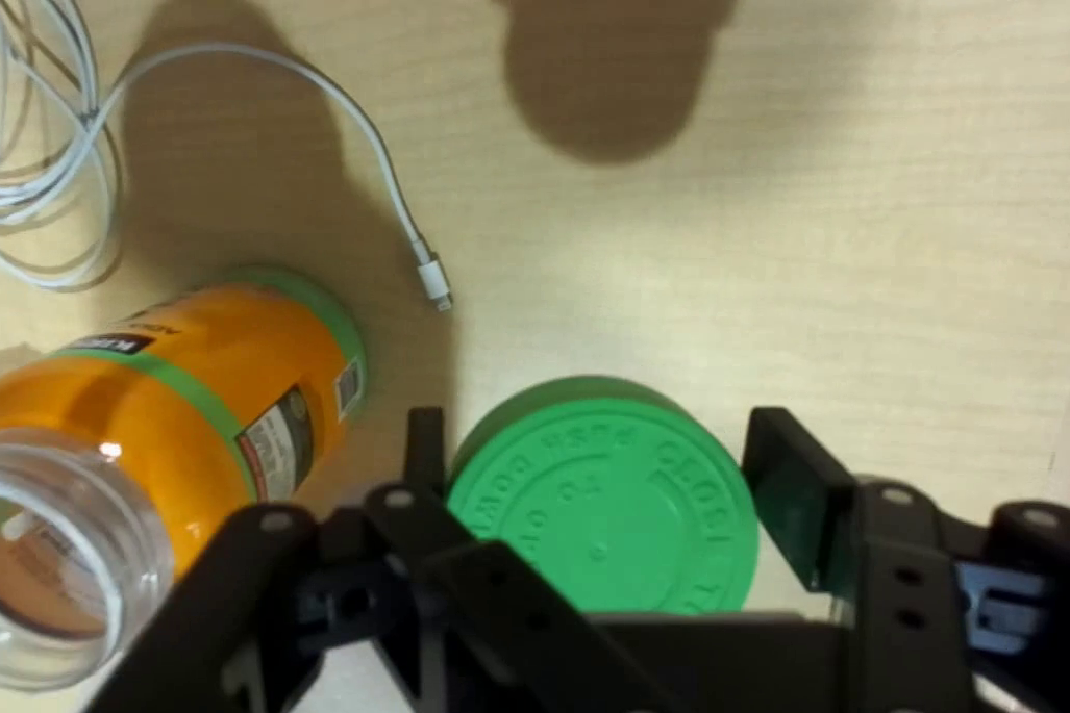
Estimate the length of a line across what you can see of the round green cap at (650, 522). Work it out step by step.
Actual size ≈ 6.9 cm
Opposite edges: (493, 409), (748, 593)
Apparent size = √((748 − 493)² + (593 − 409)²) = 314 px
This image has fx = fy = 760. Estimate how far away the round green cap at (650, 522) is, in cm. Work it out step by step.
Distance from the camera = focal length × actual size / apparent size = 760 × 6.9 / 314 = 16.7 cm
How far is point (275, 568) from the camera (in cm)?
10.2
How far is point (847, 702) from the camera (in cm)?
8.0
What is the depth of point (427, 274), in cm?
32.3
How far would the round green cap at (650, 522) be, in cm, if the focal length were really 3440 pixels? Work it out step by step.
Distance from the camera = focal length × actual size / apparent size = 3440 × 6.9 / 314 = 75.6 cm
